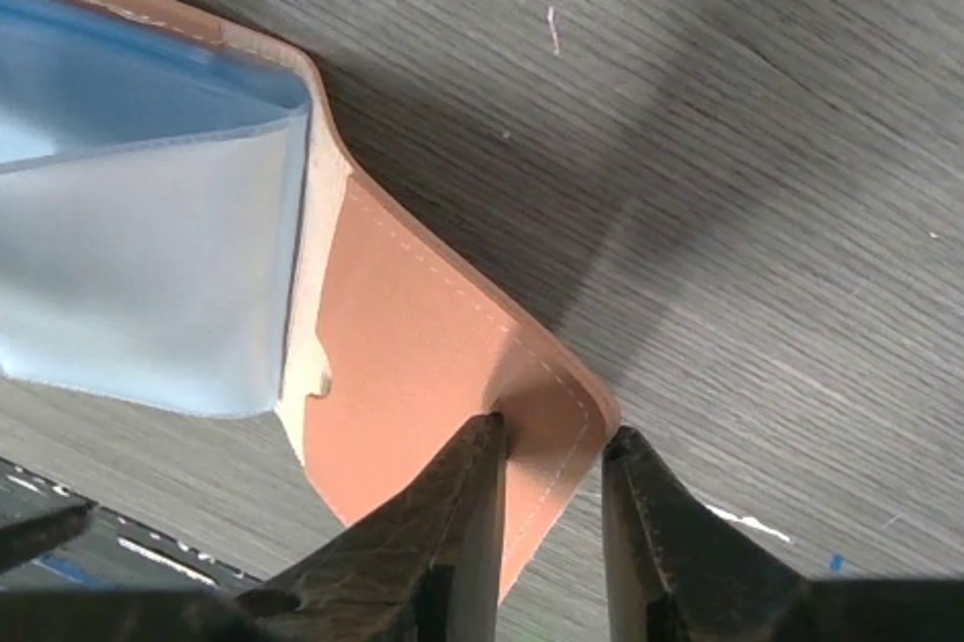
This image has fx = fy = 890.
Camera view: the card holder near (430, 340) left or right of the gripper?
Left

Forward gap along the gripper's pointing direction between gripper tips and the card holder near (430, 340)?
Roughly 1.3 centimeters

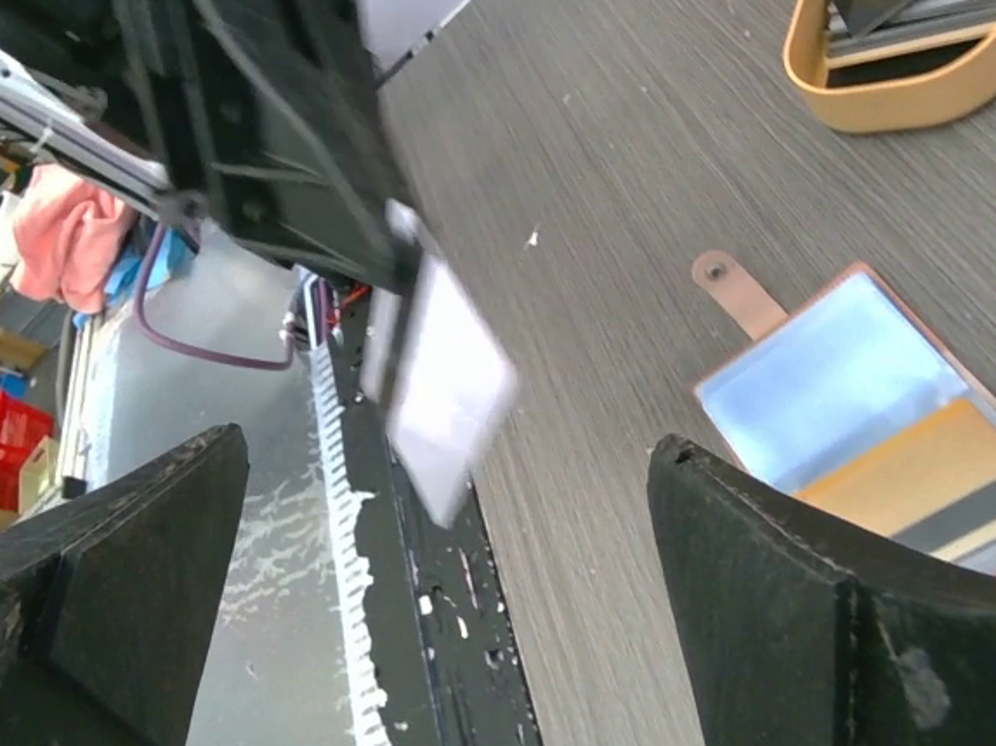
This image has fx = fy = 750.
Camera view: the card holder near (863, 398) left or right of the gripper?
Right

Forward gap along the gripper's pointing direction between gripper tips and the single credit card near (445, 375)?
Roughly 3.2 centimeters

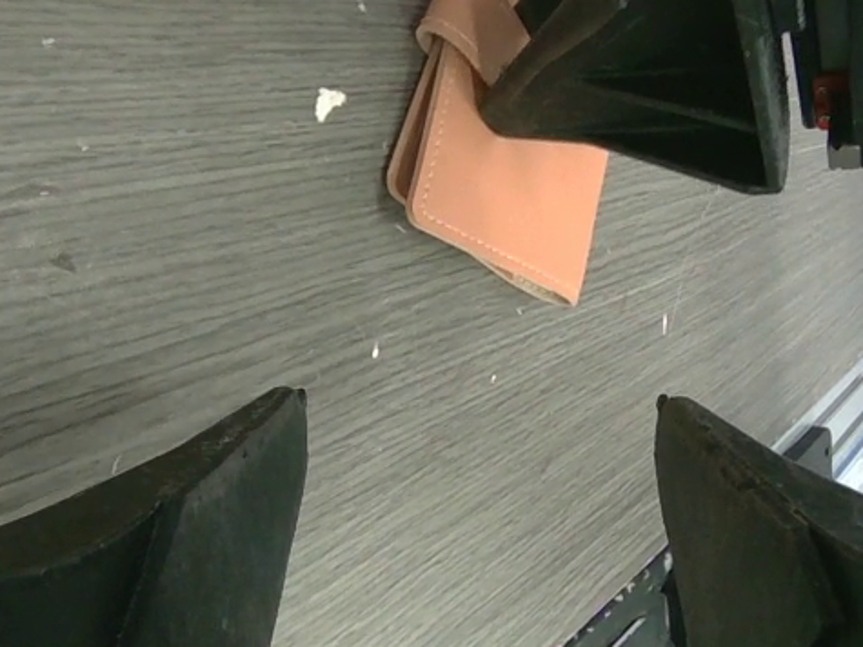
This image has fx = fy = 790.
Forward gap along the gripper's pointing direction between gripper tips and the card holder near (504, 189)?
Roughly 8.5 centimeters

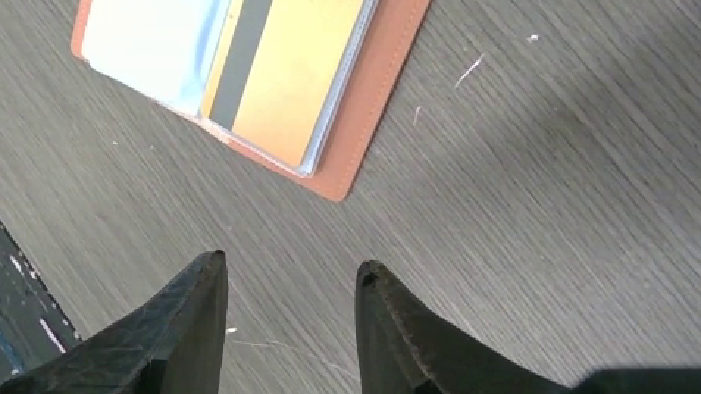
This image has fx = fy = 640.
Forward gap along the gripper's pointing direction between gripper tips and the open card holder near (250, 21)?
Roughly 13.8 centimeters

